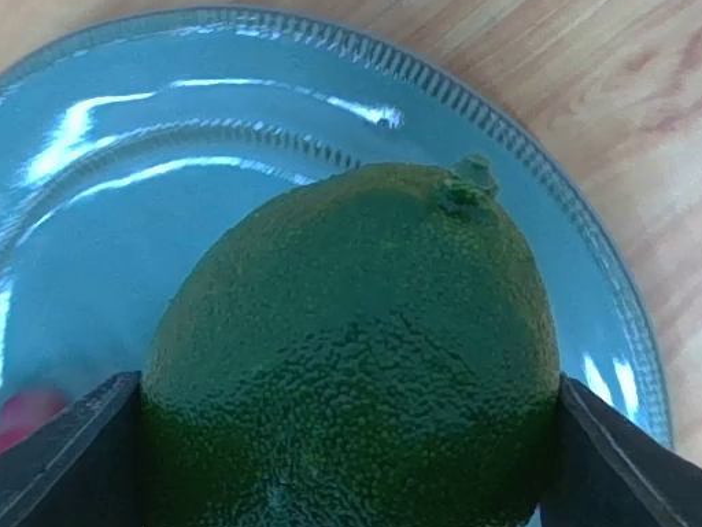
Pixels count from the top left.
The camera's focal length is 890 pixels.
Please tell me the depth of the surface at x=372, y=293 as seen from the camera. [millimeters]
123

Camera-to-surface at x=136, y=391 range? [millimeters]
138

Is the surface at x=71, y=61 nearer the camera than the surface at x=229, y=317, or is it the reverse?
surface at x=229, y=317

What's the depth to the surface at x=370, y=102? [millimeters]
201

